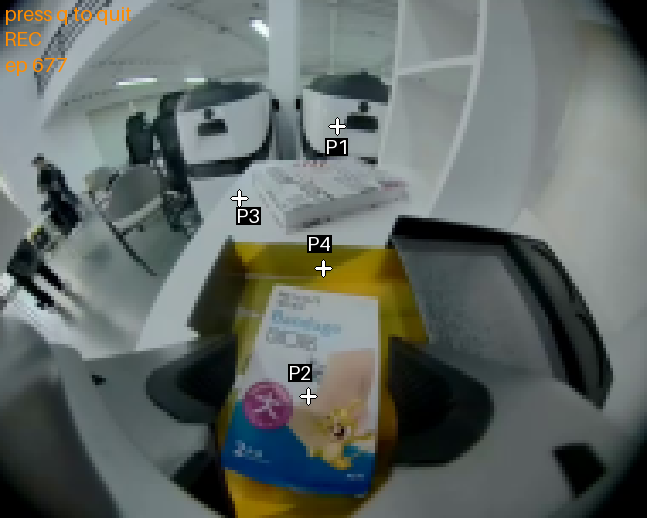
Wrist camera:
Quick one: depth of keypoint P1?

approx. 27.3 in

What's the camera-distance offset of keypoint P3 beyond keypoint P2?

approx. 7.3 in

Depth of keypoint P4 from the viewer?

approx. 6.0 in

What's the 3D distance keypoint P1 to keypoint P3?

approx. 28.1 in

